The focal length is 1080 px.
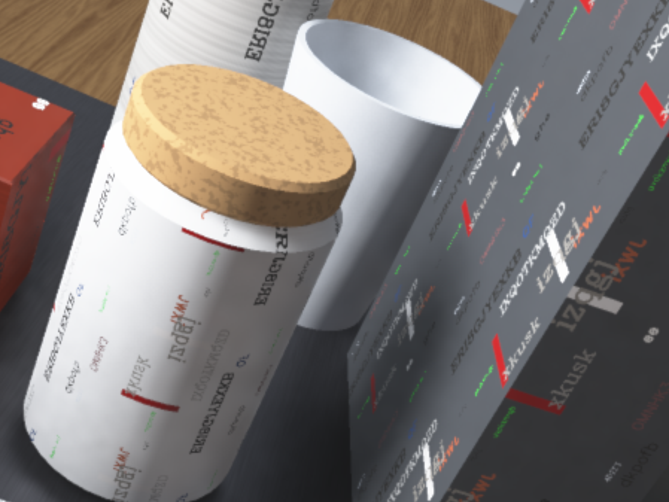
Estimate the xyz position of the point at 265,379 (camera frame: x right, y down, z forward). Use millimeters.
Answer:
(-22, 41, 340)

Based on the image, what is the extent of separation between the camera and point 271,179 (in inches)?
11.38

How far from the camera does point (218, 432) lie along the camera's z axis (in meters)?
0.34

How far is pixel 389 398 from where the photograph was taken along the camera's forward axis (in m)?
0.39

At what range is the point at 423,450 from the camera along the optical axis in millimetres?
337

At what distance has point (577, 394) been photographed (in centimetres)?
29.0

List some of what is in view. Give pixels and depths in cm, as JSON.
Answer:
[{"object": "jar", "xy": [185, 282], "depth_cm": 29.9}, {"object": "box", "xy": [596, 262], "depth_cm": 26.9}]

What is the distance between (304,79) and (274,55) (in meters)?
0.04

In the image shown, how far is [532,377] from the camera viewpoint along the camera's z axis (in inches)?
11.31

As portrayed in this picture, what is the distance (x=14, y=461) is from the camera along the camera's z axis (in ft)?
1.13

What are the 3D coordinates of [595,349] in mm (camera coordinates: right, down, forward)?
(68, 26, 283)

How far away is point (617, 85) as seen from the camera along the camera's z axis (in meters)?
0.29
